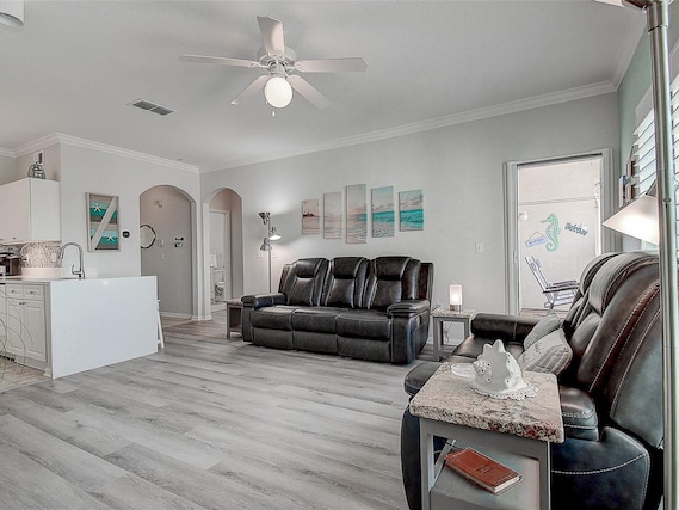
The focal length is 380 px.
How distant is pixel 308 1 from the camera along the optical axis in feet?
7.67

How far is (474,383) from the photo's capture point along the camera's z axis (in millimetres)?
1130

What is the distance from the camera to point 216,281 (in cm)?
776

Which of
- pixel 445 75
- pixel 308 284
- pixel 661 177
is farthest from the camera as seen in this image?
pixel 308 284

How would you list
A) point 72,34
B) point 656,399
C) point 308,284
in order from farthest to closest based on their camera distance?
point 308,284, point 72,34, point 656,399

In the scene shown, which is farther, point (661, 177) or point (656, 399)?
point (656, 399)

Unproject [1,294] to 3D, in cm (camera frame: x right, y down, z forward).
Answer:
(-370, 43, 417)

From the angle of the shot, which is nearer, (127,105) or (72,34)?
(72,34)

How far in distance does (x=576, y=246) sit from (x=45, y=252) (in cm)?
863

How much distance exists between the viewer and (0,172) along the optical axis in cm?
541

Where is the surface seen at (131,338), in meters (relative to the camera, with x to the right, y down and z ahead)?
(-2.34, 0.94, 4.27)

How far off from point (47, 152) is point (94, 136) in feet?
2.33

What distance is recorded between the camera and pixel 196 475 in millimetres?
1934

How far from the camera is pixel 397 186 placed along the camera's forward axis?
187 inches

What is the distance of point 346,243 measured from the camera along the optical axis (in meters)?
5.18

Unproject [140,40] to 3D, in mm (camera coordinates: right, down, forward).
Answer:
(-1444, -1557, 2746)

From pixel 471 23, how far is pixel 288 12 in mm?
1252

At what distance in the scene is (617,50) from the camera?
9.74ft

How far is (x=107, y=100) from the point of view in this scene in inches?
150

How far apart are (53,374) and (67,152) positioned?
292cm

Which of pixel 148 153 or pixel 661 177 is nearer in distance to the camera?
pixel 661 177

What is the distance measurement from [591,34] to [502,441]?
3.10 meters

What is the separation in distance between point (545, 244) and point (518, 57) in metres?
5.19
